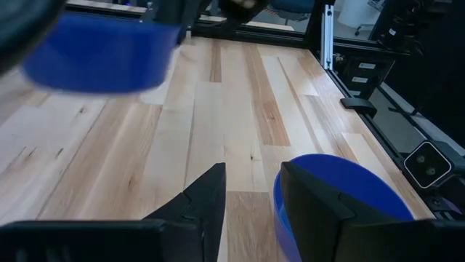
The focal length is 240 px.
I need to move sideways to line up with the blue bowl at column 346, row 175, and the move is 10.6cm right.
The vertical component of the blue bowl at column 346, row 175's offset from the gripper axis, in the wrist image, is 7.0cm down.
